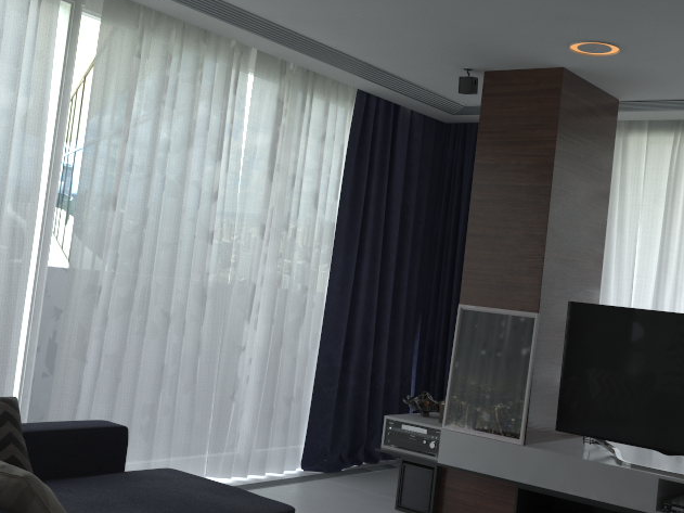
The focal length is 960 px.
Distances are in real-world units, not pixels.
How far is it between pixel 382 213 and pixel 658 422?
2.56m

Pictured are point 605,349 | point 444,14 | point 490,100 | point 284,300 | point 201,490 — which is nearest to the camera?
point 201,490

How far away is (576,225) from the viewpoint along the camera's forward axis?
5.41 meters

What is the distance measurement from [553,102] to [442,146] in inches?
84.2

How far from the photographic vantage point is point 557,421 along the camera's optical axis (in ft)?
16.9

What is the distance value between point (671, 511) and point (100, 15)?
3.80m

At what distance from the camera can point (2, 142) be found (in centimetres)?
448

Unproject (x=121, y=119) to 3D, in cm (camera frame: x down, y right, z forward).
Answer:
(-70, -112, 491)

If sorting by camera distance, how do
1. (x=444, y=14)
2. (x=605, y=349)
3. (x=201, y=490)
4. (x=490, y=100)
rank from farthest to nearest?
(x=490, y=100) → (x=605, y=349) → (x=444, y=14) → (x=201, y=490)

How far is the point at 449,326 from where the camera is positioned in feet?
23.4

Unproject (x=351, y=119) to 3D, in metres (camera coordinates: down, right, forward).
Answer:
(-0.92, 0.07, 6.40)

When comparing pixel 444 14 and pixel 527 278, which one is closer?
pixel 444 14

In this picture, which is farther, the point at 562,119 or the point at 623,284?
the point at 623,284

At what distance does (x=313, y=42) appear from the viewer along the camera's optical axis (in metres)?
5.27

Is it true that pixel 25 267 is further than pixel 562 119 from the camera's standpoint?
No

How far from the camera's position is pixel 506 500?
5.13m

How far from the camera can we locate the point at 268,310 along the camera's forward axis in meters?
5.92

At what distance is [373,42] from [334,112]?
1184 mm

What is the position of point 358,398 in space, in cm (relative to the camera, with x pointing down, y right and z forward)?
(99, 11, 669)

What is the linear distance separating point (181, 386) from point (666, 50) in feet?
10.3

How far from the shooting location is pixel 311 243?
6141mm

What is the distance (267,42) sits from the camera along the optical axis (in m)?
5.42

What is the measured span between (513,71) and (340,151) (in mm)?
1435
